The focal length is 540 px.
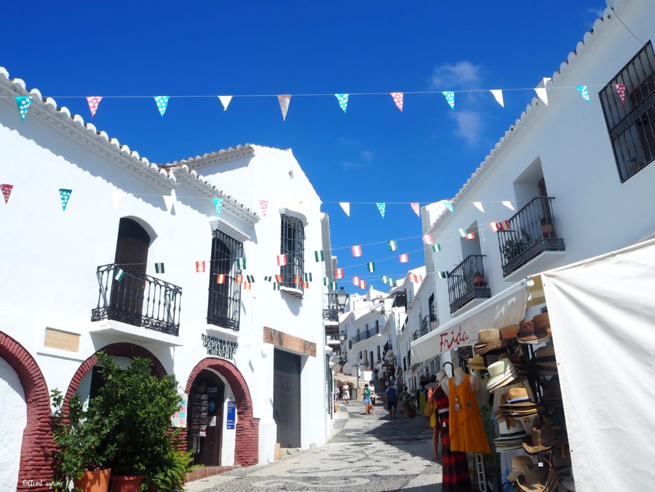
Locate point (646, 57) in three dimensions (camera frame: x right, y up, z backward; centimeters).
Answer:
(467, 275, -783)

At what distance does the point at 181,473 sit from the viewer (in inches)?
320

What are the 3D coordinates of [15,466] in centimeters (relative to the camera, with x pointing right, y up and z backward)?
(-412, -290, -705)

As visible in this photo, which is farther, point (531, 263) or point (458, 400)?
point (531, 263)

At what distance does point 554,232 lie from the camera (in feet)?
32.5

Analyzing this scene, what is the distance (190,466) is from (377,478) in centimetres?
379

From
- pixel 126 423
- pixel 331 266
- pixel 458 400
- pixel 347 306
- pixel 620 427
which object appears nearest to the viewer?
pixel 620 427

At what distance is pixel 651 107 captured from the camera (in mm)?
7680

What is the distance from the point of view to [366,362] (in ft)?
163

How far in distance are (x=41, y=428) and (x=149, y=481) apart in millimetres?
1679

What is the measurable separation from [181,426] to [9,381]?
9.91 feet

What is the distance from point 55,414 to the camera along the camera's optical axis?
7.51 metres

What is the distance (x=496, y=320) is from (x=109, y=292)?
21.1 feet

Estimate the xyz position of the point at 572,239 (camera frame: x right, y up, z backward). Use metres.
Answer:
(4.36, 0.12, -9.51)

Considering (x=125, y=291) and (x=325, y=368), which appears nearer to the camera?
(x=125, y=291)

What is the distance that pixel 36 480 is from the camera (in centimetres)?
709

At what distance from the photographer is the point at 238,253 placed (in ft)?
41.5

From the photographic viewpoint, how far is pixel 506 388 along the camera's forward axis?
17.0ft

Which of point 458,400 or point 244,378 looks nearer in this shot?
point 458,400

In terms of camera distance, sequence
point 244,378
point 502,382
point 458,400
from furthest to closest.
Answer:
point 244,378
point 458,400
point 502,382

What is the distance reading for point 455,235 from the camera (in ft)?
49.6

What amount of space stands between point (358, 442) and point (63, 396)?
9.33m

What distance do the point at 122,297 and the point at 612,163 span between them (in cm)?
840
